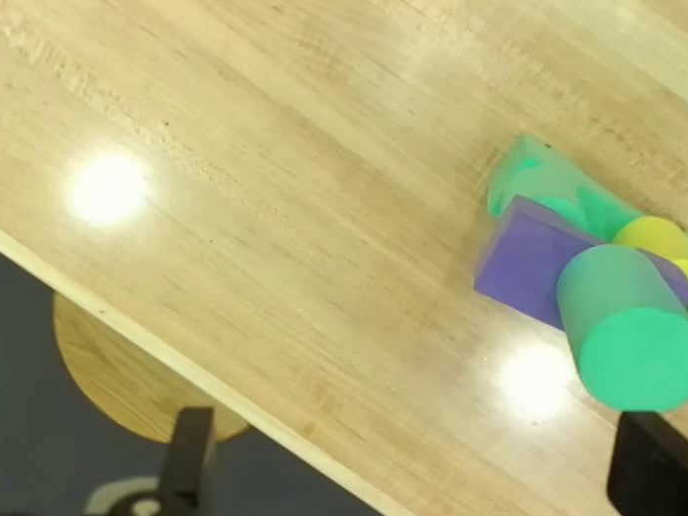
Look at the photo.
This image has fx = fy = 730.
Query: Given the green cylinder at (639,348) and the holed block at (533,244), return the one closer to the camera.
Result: I'd say the green cylinder.
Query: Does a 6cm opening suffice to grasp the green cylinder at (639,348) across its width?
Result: yep
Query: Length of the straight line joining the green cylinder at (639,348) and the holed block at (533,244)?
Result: It's about 8.2cm.
